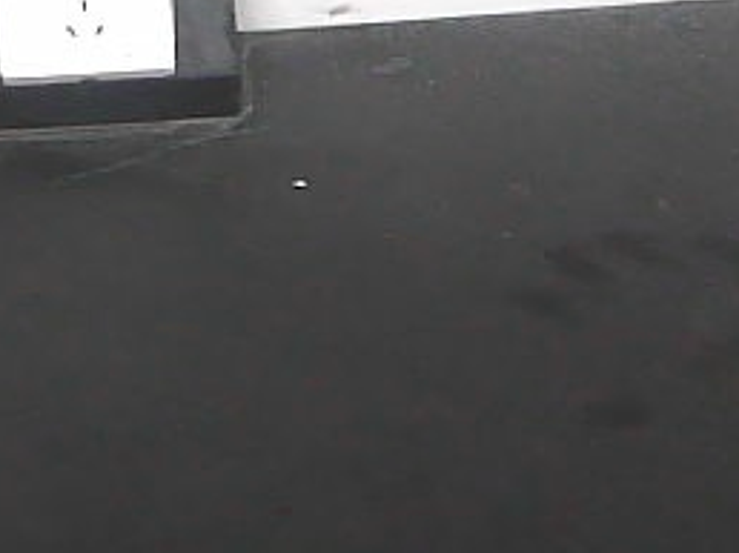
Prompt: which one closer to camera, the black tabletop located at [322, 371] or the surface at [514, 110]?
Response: The black tabletop located at [322, 371].

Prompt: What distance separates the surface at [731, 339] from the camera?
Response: Around 0.572 meters.

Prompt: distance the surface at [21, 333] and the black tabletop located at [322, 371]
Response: Around 0.126 meters.

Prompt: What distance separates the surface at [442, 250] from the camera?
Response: Around 0.619 meters.

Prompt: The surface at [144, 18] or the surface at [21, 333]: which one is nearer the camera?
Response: The surface at [21, 333].

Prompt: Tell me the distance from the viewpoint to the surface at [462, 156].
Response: Around 0.677 meters.

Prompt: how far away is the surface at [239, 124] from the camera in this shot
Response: Around 0.700 meters.

